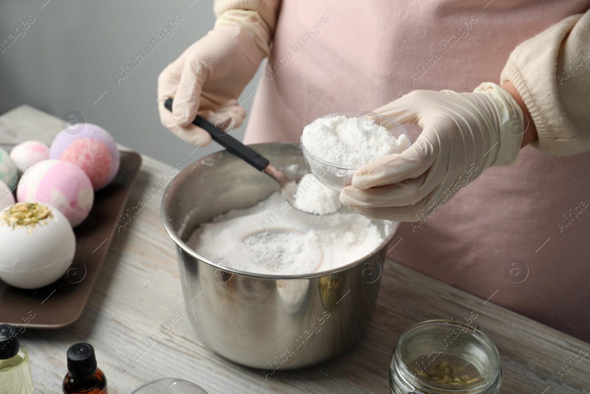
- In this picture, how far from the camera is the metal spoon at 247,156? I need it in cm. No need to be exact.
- 64 centimetres.
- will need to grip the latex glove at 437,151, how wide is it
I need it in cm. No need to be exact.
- 10 centimetres.
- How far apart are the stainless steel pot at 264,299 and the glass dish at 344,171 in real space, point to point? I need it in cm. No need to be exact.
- 11 centimetres.
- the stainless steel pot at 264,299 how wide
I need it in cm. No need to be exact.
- 19 centimetres.
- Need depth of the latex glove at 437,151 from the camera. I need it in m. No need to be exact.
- 0.52 metres.
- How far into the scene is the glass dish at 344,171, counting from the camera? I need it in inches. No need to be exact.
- 20 inches.
